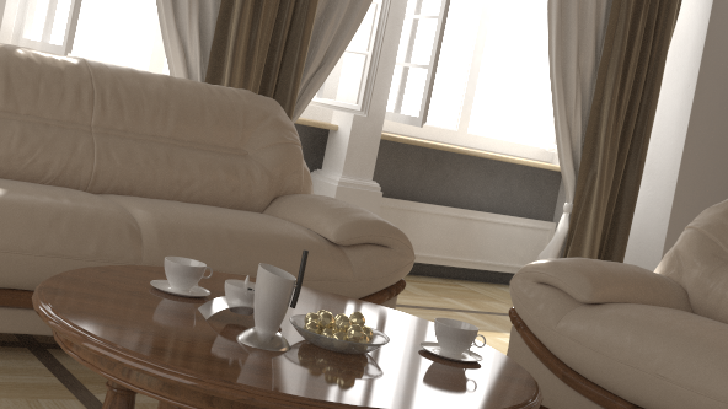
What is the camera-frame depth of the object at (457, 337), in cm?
255.3
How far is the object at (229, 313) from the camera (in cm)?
248.5
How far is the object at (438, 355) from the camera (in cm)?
255.8
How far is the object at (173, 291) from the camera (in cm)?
266.8
